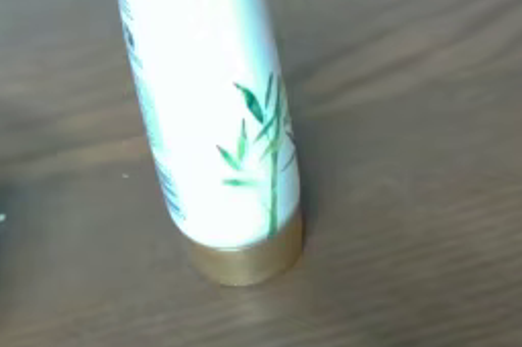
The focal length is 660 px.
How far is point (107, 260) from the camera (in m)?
0.28
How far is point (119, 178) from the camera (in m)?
0.30
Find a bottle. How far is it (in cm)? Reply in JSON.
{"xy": [198, 37], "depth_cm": 17.2}
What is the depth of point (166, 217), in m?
0.28
